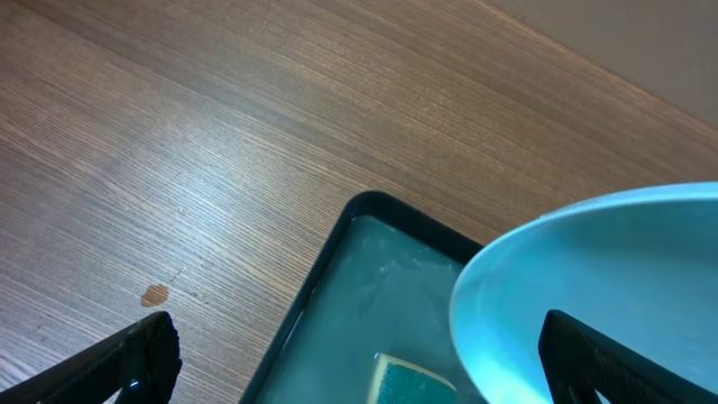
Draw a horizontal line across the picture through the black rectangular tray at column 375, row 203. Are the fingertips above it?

No.

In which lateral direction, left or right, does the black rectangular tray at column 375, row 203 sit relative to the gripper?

Right.

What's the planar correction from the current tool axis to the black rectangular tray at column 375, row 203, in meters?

0.013 meters to the right and 0.057 meters down.

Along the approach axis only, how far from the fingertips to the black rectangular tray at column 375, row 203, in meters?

0.191 meters.

